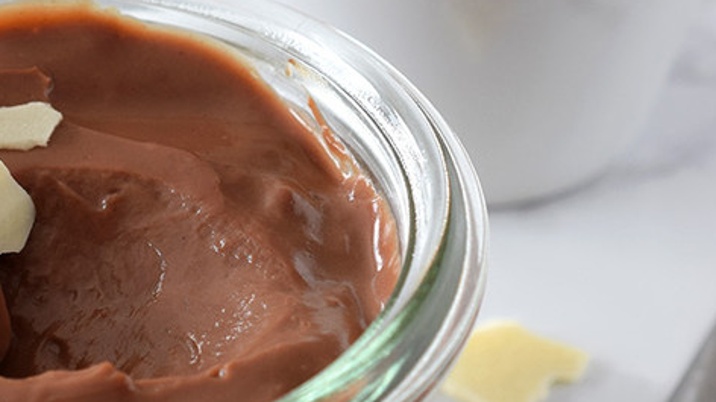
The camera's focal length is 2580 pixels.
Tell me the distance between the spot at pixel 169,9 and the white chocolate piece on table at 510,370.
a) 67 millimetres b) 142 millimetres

a

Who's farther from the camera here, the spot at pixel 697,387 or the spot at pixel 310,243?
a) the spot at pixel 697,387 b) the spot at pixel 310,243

a

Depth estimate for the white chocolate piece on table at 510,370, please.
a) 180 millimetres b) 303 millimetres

b

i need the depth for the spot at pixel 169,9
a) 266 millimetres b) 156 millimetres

a

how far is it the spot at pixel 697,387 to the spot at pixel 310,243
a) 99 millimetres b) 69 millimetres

b

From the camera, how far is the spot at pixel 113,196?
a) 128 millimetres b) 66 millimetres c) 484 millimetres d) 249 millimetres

d

